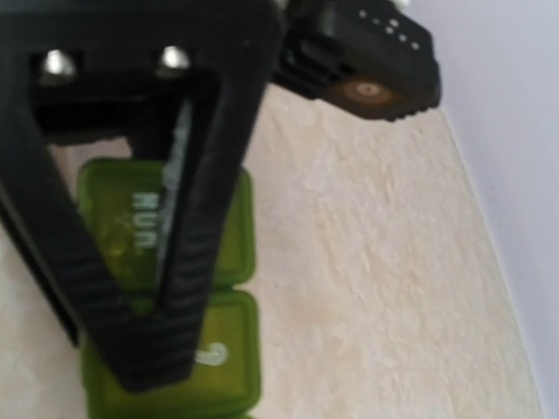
<question>Let me know the depth of the point at (230,82).</question>
<answer>approximately 9.6 cm</answer>
<question>Compare the depth of the point at (351,187) and the point at (192,138); which is closer to the camera?</question>
<answer>the point at (192,138)</answer>
<question>Is it the point at (166,49) or the point at (505,161) that's farther from the camera?</question>
<answer>the point at (505,161)</answer>
<question>Give me the depth of the point at (69,231).</question>
<answer>approximately 8.7 cm</answer>
<question>distance camera the point at (62,221)</question>
<answer>approximately 8.6 cm</answer>
<question>How far would I have to move to get from the point at (351,187) to the point at (62,221) in a straight line?</question>
<answer>approximately 35.2 cm</answer>
